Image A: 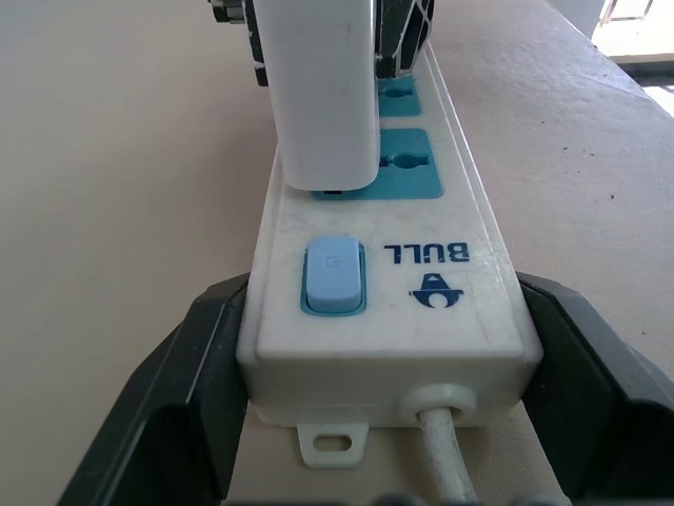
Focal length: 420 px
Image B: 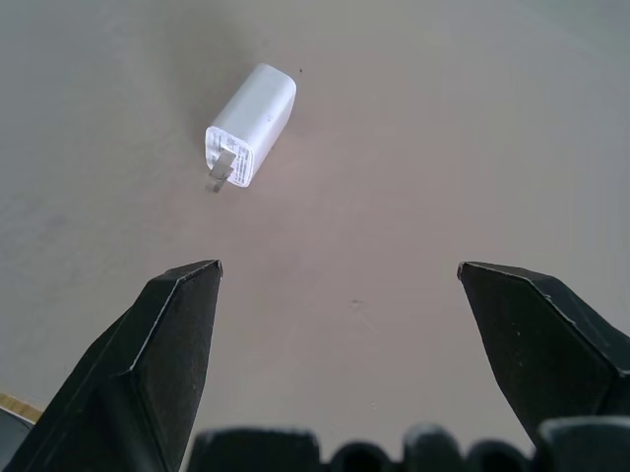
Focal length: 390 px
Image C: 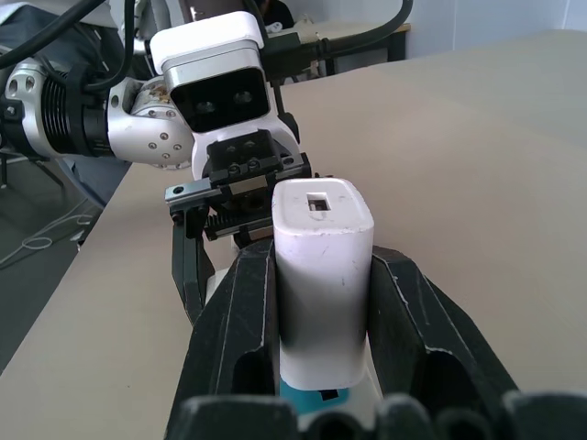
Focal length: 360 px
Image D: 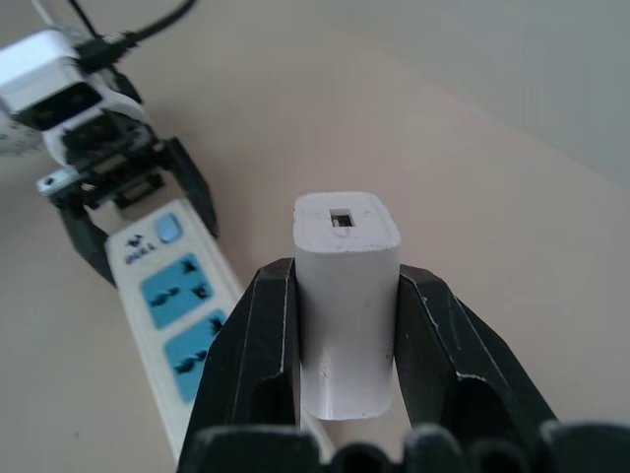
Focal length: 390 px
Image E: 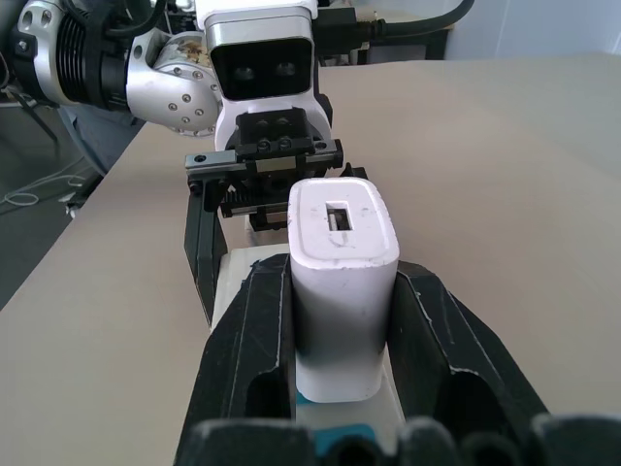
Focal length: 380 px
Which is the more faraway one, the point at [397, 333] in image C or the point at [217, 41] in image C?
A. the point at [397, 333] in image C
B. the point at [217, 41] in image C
B
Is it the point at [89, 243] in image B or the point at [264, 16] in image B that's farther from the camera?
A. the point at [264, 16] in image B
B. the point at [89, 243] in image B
A
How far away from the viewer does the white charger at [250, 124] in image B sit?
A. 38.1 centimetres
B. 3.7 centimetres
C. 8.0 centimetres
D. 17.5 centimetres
D
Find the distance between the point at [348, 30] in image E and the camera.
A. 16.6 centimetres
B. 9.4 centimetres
A
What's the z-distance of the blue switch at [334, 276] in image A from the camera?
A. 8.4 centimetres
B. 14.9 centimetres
A
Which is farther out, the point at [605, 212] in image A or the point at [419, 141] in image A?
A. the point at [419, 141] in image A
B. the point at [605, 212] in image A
B
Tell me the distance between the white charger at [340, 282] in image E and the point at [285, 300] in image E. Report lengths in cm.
1.2 centimetres.
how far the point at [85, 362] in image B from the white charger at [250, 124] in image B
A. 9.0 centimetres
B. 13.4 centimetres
B
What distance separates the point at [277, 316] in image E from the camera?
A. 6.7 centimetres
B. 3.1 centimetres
A
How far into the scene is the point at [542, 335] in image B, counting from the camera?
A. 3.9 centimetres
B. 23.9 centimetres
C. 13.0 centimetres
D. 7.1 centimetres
D
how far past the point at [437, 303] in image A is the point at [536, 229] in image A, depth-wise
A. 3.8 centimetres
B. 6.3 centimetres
B
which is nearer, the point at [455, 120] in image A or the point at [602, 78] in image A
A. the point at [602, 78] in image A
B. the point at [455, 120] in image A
B
